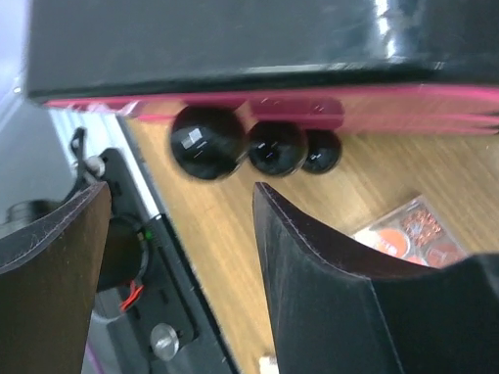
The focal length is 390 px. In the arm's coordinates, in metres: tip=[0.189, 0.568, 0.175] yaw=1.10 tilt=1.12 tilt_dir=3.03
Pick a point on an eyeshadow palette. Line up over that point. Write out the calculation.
Eyeshadow palette: pixel (411, 233)
Where the gripper would land: (315, 190)
Offset right in the image ≈ 0.058 m
Offset up in the image ≈ -0.026 m
Image right, in the arm's axes = (cos(yaw), sin(yaw)) = (cos(1.10), sin(1.10)) = (0.454, 0.891)
Image up, in the arm's axes = (-sin(yaw), cos(yaw)) = (-0.891, 0.454)
Move = offset right × image right + offset up × image up = 0.058 × (0.454, 0.891) + (-0.026) × (-0.891, 0.454) = (0.049, 0.040) m
New position = tip + move = (0.189, 0.568) + (0.049, 0.040) = (0.238, 0.608) m
Distance to move = √(0.049² + 0.040²) = 0.063 m
Lined up before the move (within 0.02 m)? 0.063 ≥ 0.02, so no
